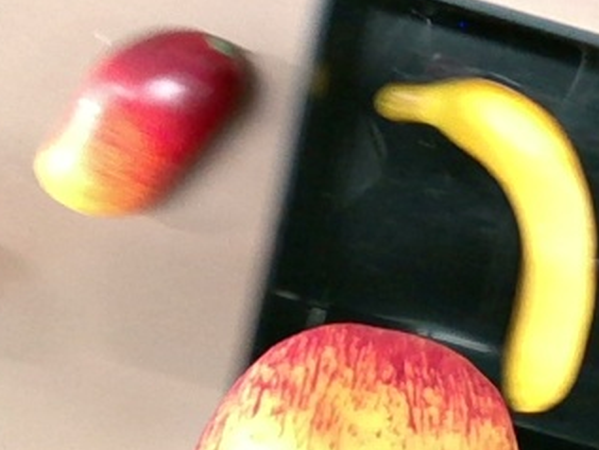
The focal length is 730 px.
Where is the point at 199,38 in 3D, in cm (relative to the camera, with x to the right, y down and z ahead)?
(-4.6, -8.8, 35.5)

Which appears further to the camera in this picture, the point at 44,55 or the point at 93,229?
the point at 93,229

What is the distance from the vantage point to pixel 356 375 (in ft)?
0.420

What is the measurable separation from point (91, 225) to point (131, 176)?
0.281ft

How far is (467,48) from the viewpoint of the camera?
0.360 meters

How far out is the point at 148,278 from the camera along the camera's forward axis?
44.4 centimetres

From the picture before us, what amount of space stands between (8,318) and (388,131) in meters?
0.264

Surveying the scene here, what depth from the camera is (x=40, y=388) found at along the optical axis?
0.489 metres

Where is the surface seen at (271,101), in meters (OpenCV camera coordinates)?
(-0.014, -0.065, 0.393)

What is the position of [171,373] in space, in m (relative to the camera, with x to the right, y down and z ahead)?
(-0.077, 0.091, 0.464)

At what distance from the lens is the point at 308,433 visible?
0.377 feet

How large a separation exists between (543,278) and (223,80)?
7.16 inches

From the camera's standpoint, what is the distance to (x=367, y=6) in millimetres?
359

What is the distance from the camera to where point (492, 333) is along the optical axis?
40.7 cm

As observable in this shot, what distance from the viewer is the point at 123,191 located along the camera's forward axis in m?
0.375

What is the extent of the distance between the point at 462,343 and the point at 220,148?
17.4 cm

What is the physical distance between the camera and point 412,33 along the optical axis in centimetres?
36.4

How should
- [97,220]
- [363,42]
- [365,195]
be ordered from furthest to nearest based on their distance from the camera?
[97,220] → [365,195] → [363,42]

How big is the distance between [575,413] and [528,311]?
0.095 meters

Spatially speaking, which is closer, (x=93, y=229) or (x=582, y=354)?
(x=582, y=354)

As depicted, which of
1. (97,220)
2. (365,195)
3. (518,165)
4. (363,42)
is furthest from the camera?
(97,220)

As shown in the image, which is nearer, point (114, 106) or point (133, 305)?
point (114, 106)

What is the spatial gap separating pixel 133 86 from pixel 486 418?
0.266 meters
